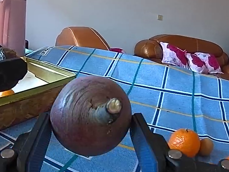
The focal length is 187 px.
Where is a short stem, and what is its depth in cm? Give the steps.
Pixel: (108, 110)
Opposite edges: (103, 103), (113, 121)
Size in the image = √((113 − 103)² + (121 − 103)²) = 21 px
Actual size ≈ 1.0 cm
Depth = focal length × actual size ÷ size in the image = 187 × 1.0 ÷ 21 = 8.9 cm
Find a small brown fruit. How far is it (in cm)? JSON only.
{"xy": [206, 147], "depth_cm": 20.7}
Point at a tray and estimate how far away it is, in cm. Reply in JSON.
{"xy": [13, 111], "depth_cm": 26.0}
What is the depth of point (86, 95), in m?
0.102
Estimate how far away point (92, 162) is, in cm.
20.8
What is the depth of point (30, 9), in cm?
244.4
